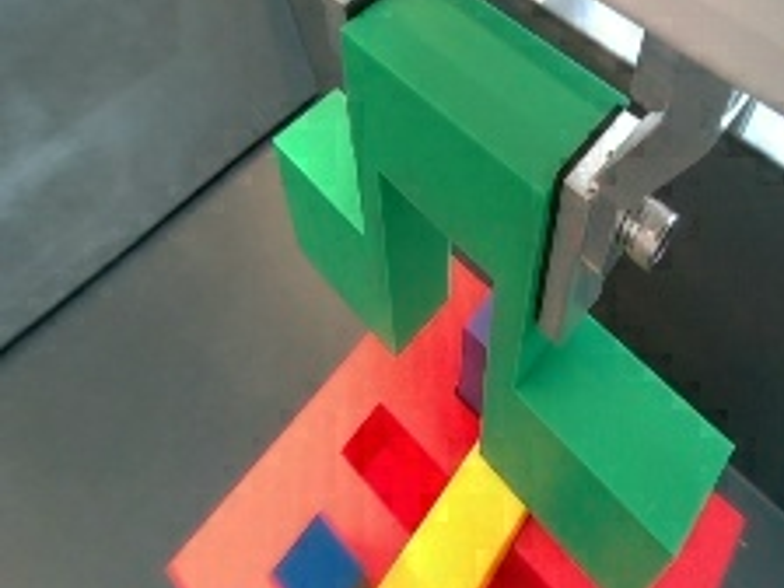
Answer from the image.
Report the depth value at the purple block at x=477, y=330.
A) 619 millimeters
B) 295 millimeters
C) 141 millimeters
B
